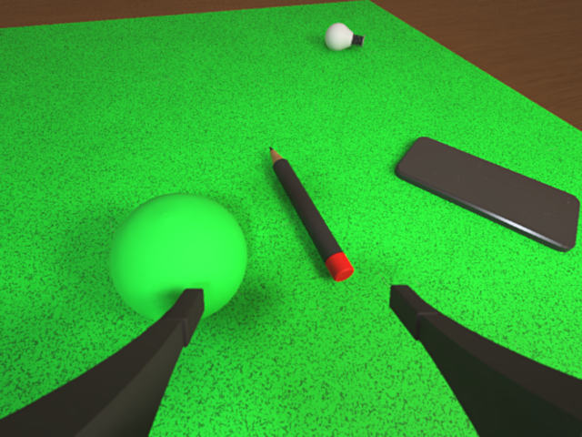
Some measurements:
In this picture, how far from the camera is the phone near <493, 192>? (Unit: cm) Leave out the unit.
27.0
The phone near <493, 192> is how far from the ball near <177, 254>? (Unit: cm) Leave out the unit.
26.4
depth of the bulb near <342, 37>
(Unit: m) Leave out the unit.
0.434
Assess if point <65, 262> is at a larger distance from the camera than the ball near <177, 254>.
Yes
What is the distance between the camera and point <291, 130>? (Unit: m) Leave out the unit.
0.328
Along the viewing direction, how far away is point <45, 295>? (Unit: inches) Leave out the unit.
7.9
